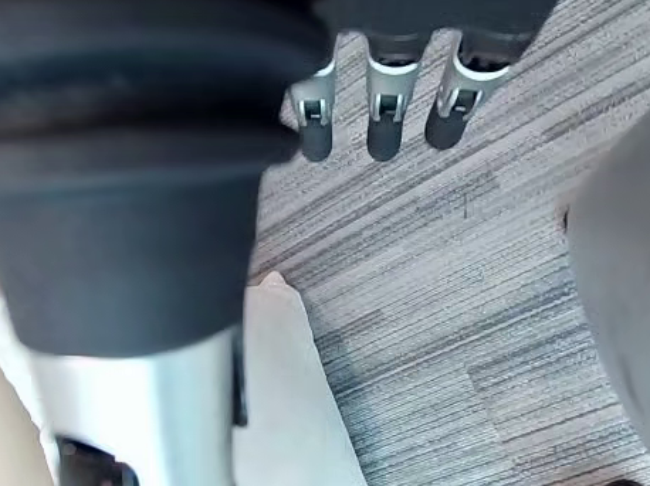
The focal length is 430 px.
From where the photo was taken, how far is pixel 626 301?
0.137 meters

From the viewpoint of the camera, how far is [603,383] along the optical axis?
1.601 feet

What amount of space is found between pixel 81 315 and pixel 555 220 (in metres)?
0.557

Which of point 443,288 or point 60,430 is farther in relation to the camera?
point 443,288

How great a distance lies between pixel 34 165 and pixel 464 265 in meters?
0.542

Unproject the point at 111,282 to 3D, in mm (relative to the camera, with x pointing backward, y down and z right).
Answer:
(-59, 6, -30)

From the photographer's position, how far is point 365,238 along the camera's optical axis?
0.594m

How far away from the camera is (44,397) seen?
0.072 m

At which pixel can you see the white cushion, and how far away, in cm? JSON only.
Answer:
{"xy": [297, 438], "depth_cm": 51.3}

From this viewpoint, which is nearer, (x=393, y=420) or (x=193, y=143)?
(x=193, y=143)

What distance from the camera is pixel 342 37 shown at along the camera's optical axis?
2.144ft

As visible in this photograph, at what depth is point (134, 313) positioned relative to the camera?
0.062 metres

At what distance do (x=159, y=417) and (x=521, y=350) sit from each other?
529mm

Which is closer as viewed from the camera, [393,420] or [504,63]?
[504,63]

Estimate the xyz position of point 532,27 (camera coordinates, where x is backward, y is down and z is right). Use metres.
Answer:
(-0.085, -0.042, 0.040)

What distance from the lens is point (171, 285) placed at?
0.202ft

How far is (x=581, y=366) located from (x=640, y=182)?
428mm

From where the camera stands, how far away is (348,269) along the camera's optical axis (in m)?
0.595
